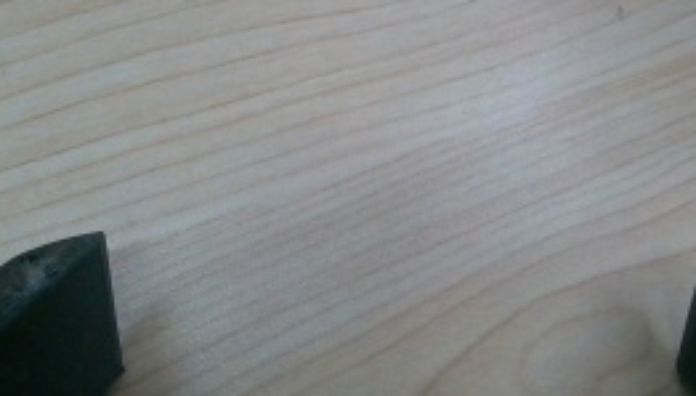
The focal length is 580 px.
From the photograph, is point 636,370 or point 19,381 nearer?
point 19,381

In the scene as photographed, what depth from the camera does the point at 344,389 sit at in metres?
0.092

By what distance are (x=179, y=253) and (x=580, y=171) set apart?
7.8 centimetres

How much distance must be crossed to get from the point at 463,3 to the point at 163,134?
0.073 meters

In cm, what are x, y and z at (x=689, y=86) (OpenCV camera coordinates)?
(7.2, -2.3, 12.3)

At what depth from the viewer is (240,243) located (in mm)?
105

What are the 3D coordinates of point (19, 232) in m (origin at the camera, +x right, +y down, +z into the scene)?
(-0.061, 0.006, 0.106)

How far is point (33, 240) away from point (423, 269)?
0.071 m

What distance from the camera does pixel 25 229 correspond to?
0.347ft

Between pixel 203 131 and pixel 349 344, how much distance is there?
0.052 metres

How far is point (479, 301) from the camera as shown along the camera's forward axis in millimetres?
100

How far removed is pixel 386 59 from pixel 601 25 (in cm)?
4.9

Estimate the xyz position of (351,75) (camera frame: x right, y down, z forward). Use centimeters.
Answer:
(0.1, -2.6, 12.4)

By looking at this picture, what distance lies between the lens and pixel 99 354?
7.9 cm

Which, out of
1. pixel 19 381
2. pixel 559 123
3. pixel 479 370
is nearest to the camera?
pixel 19 381

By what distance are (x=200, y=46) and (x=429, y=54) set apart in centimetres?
4.9

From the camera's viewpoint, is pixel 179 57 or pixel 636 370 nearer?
pixel 636 370

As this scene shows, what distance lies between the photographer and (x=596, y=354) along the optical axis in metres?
0.095

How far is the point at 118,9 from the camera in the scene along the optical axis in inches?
5.21

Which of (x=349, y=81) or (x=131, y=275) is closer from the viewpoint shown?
(x=131, y=275)

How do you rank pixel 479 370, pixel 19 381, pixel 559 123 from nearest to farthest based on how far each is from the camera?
pixel 19 381, pixel 479 370, pixel 559 123

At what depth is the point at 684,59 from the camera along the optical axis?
4.98 inches

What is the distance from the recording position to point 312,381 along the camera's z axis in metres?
0.093
